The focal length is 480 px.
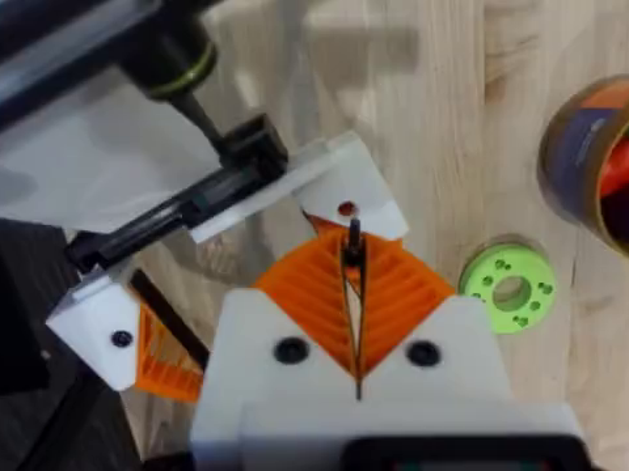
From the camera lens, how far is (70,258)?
20.9cm

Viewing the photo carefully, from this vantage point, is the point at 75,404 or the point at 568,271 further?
the point at 568,271

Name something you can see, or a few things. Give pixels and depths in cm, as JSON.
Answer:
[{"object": "thin black screw", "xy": [353, 238], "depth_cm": 18.6}, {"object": "bucket", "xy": [575, 144], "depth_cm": 34.9}, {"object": "green disc", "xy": [506, 288], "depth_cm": 45.0}]

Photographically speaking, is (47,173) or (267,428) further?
(47,173)

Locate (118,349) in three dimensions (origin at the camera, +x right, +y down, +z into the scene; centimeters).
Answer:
(-9.7, 5.7, 24.6)

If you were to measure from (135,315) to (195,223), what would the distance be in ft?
0.219

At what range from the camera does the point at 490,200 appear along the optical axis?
42.0 centimetres

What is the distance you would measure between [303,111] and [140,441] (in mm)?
363

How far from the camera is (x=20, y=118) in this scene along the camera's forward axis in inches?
3.52

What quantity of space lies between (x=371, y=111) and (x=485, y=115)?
9.7cm

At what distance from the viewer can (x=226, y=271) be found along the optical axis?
0.430 m

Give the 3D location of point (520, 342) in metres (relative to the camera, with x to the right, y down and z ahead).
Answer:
(0.210, 0.109, 0.477)

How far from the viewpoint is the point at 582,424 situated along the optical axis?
524mm

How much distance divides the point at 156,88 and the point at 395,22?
311 mm

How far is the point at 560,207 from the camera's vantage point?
0.427m

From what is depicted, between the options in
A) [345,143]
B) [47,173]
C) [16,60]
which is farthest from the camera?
[345,143]

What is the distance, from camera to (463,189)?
16.34 inches

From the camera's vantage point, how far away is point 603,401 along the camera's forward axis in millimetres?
513
